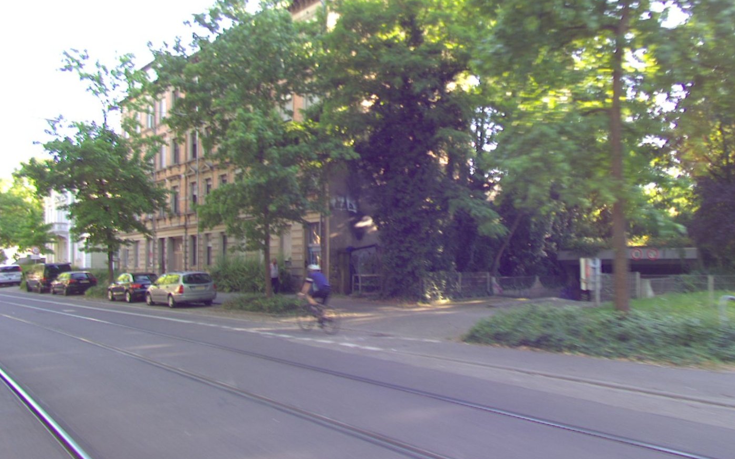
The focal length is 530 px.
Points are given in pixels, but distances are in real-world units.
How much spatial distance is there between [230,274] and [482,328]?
63.8ft

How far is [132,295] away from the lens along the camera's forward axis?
2592 centimetres

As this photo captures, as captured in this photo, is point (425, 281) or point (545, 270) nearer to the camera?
point (425, 281)

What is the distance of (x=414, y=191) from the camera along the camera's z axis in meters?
20.4

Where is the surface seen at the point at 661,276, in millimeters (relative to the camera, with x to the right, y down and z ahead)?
(20584, 3193, 35071)

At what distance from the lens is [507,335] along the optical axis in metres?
10.2

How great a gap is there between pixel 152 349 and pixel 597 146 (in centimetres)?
960

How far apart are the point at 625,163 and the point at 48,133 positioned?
27857mm

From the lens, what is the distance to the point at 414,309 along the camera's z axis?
64.6 feet

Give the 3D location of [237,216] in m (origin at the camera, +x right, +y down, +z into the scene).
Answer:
(-4.59, -0.41, 19.27)

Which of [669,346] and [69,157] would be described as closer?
[669,346]

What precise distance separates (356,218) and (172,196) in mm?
17581

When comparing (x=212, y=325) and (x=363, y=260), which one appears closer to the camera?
(x=212, y=325)

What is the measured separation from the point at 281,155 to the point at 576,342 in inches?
474

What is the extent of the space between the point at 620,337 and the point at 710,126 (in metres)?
4.71

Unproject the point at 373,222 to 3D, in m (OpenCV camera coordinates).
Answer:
(0.28, -0.28, 22.68)

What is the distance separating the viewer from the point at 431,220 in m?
20.6

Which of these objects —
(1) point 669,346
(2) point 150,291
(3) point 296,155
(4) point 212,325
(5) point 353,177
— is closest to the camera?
(1) point 669,346

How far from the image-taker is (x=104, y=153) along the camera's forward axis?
28.2 metres

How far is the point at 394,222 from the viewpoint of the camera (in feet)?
72.1

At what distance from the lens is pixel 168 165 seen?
3921 centimetres

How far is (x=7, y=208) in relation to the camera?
5340 cm

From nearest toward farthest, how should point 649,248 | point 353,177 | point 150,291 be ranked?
1. point 353,177
2. point 150,291
3. point 649,248
